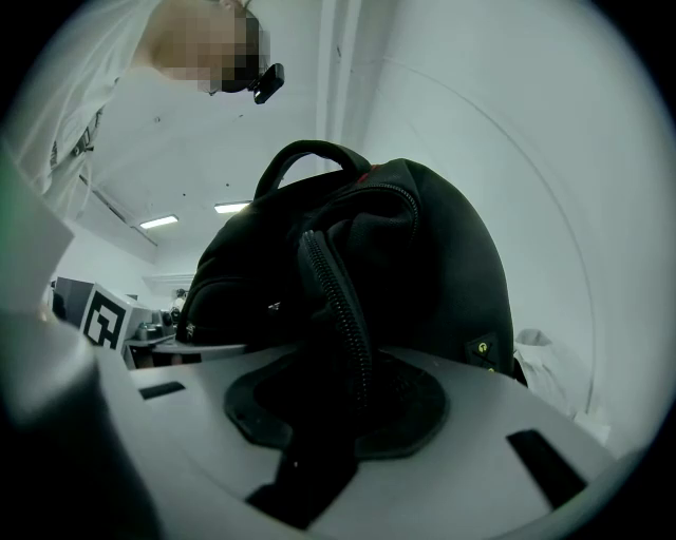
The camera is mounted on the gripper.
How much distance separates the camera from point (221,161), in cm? Approx. 189.6 centimeters.
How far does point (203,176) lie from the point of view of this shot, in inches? Approx. 79.9 inches.
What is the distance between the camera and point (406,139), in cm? Approx. 74.6 centimeters.
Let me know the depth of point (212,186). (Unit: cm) Approx. 226.9 centimeters.
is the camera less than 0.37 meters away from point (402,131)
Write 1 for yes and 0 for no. 0
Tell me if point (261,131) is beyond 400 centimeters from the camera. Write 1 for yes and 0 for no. 0
